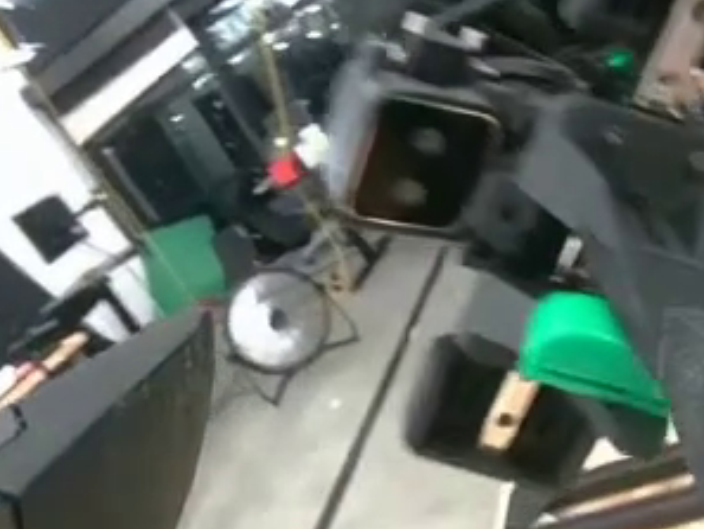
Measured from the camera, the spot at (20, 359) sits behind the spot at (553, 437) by 136.0in.
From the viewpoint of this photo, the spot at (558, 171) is 7.7in away.
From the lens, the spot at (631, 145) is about 7.5in away.
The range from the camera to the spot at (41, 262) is 161.2in.
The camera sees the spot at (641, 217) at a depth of 7.3in.
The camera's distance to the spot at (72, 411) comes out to 2.9in.
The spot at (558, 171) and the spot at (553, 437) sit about 4.1in from each other.
